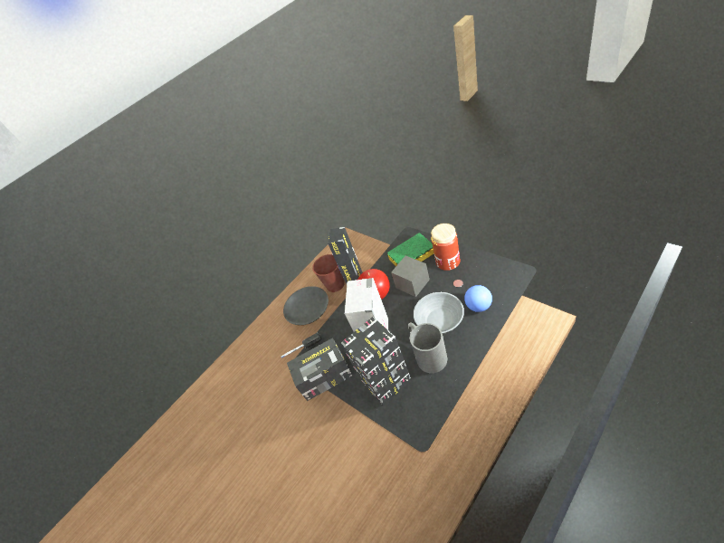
Euclidean distance the screwdriver @ [307, 343] to the ball @ [478, 299] = 16 in
the screwdriver @ [307, 343] camera distance = 41 in
line length the cup @ [326, 267] to the surface at [437, 250] = 12 in
the cup @ [326, 267] behind the ball @ [478, 299] (depth) = 8 in
sensor-to-block @ [410, 276] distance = 41 in
the surface at [371, 339] z distance from camera = 32 in
